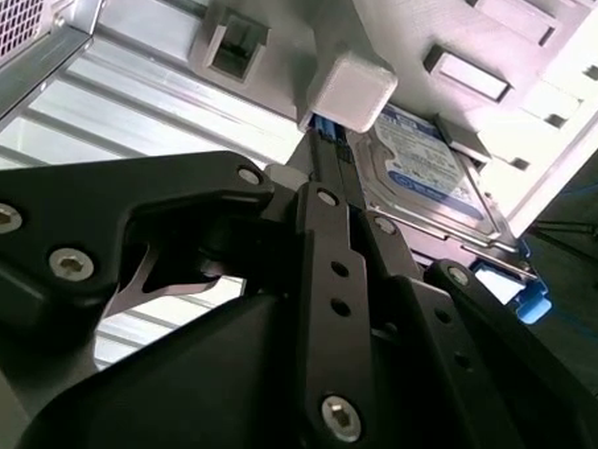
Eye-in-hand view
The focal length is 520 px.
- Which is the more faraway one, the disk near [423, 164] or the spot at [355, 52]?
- the disk near [423, 164]
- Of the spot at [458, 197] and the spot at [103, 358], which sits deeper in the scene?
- the spot at [103, 358]
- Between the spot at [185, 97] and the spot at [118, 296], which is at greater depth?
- the spot at [185, 97]
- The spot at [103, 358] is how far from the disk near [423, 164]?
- 38.1 cm
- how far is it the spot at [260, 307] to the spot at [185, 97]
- 29.8 cm
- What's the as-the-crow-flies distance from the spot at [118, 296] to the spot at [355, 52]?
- 14.3 cm
